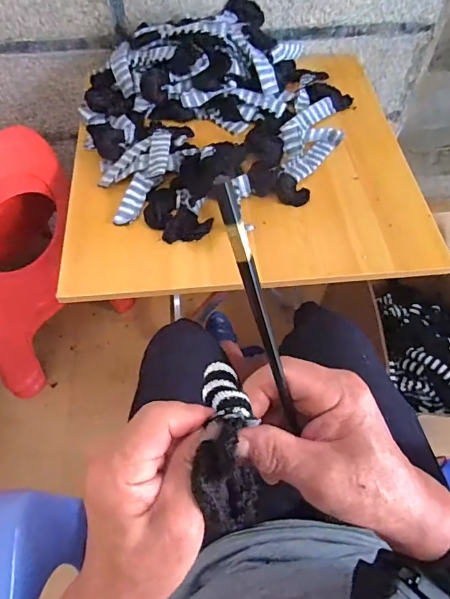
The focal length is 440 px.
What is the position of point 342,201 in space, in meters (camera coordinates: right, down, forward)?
(0.197, -0.164, 0.739)

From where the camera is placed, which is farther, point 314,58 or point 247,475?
point 314,58

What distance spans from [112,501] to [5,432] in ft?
3.248

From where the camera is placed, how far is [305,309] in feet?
2.313

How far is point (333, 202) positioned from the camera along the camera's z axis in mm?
737

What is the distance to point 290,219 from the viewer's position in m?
0.721

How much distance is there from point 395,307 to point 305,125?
489mm

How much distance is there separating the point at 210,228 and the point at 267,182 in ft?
0.462

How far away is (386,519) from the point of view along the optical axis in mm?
243

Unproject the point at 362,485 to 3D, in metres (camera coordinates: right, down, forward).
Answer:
(0.074, 0.100, 0.236)

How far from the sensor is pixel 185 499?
0.732 ft

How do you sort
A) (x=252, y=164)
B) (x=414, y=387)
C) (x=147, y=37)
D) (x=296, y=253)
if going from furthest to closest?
(x=414, y=387)
(x=147, y=37)
(x=252, y=164)
(x=296, y=253)

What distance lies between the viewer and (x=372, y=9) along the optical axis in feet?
3.205

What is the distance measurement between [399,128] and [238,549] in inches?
46.72

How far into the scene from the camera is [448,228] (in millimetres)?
1101

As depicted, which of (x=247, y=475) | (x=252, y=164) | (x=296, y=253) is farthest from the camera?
(x=252, y=164)

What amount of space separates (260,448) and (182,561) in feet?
0.222

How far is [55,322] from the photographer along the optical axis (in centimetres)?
116.8

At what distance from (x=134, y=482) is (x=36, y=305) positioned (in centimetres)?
77.1

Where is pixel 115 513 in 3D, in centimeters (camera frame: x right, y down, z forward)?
(-5.3, 10.4, 21.4)

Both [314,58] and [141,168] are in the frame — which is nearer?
[141,168]

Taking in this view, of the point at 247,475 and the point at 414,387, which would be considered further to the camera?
the point at 414,387

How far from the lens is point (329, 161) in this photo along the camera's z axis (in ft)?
2.634
